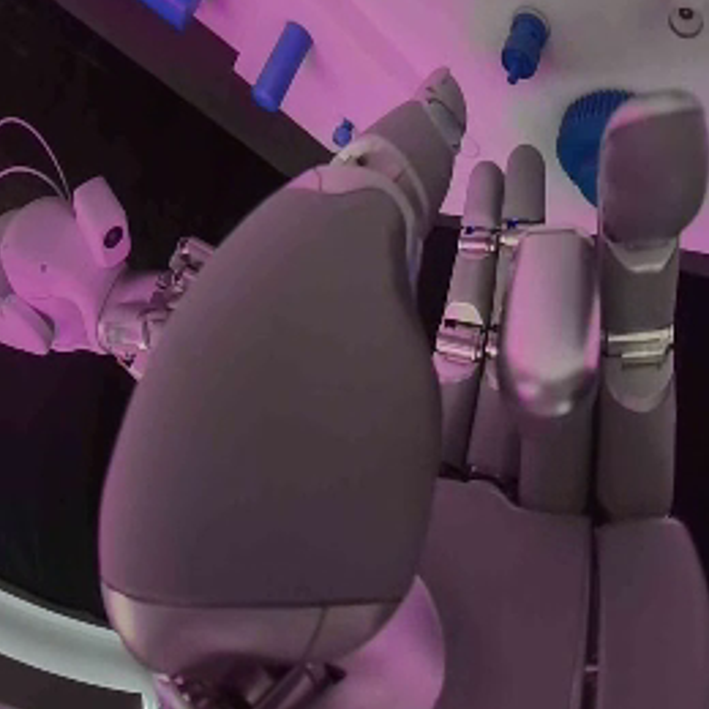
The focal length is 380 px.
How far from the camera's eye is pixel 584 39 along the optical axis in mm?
85

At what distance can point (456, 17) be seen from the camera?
0.362 ft

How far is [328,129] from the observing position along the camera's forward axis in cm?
25.8

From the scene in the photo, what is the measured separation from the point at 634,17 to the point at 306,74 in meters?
0.18

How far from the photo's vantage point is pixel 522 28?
0.297 ft

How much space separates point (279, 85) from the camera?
15.5 centimetres

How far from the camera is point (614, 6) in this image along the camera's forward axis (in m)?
0.07

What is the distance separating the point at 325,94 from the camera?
0.20m

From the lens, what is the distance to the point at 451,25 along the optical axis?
0.12 meters

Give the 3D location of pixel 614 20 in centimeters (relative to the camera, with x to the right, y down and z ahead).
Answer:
(7.8, -7.7, 7.2)

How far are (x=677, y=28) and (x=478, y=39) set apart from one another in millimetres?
81

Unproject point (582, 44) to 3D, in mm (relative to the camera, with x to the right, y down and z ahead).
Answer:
(76, -80, 88)

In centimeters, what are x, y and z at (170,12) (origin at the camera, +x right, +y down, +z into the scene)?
(-11.2, -14.9, 15.8)

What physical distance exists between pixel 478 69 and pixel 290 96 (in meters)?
0.16

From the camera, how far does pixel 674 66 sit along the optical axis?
0.07 m

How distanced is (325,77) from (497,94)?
4.01 inches
